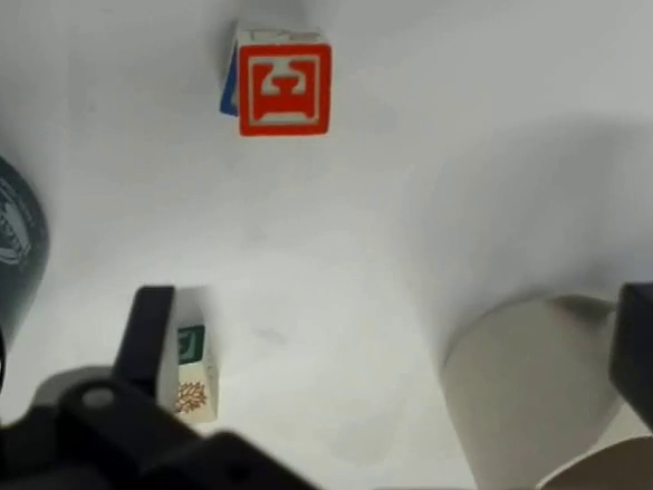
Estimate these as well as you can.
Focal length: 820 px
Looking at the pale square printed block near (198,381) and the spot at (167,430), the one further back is the pale square printed block near (198,381).
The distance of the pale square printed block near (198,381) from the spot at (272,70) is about 143 mm.
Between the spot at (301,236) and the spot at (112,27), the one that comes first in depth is the spot at (112,27).
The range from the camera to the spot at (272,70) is 258 mm.
